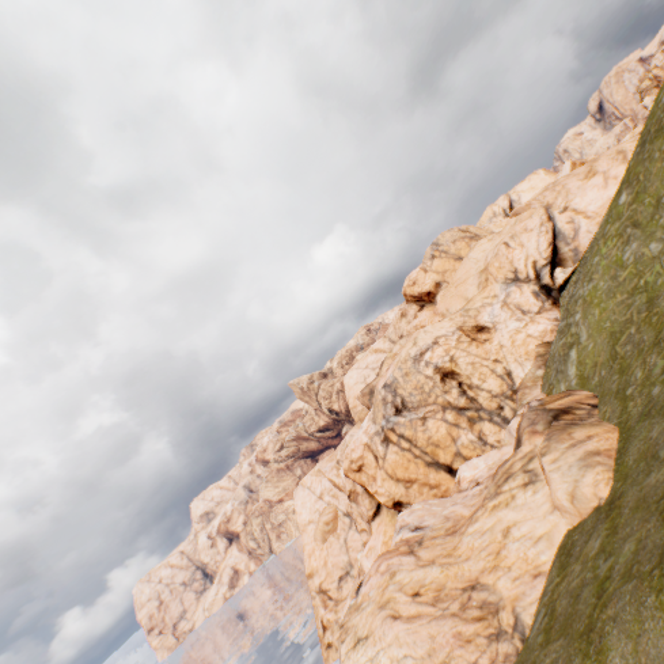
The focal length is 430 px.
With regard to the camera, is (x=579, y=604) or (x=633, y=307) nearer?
(x=579, y=604)

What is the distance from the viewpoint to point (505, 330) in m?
42.5

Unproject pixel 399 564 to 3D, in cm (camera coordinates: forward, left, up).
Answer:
(2264, -374, -1239)

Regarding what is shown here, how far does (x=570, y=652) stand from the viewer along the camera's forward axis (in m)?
11.4

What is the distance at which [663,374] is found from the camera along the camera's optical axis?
1815 cm

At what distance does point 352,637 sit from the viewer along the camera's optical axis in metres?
20.7

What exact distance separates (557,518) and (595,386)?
32.7 feet

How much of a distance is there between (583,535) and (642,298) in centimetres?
1545

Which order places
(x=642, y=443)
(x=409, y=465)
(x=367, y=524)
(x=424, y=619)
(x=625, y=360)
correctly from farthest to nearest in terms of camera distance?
(x=367, y=524) → (x=409, y=465) → (x=625, y=360) → (x=424, y=619) → (x=642, y=443)

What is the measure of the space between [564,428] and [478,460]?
12.1 m

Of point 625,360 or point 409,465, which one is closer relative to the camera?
point 625,360

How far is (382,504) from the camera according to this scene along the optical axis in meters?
50.2

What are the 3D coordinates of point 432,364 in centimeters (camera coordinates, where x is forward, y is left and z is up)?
(4294, -1037, -333)

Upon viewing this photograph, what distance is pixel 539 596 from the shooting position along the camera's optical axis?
53.3 feet

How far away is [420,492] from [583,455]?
2735cm

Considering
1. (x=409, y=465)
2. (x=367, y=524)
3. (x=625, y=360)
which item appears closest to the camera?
(x=625, y=360)

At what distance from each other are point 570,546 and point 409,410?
2779 cm

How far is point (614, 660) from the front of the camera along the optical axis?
9.56m

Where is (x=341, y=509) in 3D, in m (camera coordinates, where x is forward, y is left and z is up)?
(65.09, -1.84, -26.92)

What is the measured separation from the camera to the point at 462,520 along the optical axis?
25216mm

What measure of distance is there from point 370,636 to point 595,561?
1118 centimetres

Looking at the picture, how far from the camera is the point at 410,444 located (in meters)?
43.0

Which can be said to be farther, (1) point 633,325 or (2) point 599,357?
(2) point 599,357
